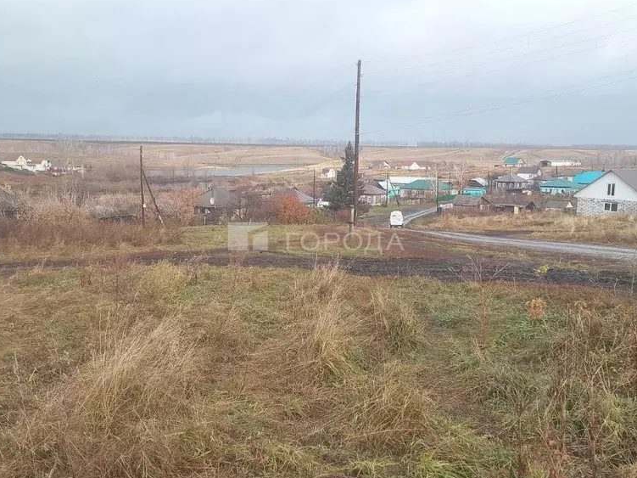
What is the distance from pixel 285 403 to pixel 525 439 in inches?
70.3

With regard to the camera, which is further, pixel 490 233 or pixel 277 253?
pixel 490 233

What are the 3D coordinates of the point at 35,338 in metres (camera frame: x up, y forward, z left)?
(-1.20, 5.83, 3.42)

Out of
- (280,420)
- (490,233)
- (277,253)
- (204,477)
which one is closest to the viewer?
(204,477)

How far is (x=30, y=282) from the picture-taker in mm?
9498

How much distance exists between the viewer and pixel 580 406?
349cm

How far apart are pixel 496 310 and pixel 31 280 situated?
341 inches

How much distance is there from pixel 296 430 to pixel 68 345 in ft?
11.0

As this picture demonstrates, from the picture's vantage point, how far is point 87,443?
3.07 m

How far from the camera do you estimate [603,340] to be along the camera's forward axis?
4478 millimetres

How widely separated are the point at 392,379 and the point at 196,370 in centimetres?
172

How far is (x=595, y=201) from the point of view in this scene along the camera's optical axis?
141 feet

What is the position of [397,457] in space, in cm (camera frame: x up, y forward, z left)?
(-143, 318, -52)

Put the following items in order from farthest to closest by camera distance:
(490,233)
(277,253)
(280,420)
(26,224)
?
(490,233) → (26,224) → (277,253) → (280,420)

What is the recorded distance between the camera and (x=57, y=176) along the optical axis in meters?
75.9

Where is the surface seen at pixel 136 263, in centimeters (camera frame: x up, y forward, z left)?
(-59, 1157, 435)

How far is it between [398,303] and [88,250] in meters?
12.3

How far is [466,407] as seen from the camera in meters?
3.87

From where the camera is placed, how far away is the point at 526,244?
801 inches

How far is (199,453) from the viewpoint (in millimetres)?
3076

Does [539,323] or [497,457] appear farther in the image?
[539,323]

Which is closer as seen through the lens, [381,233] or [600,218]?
[381,233]

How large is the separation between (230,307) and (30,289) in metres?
4.47
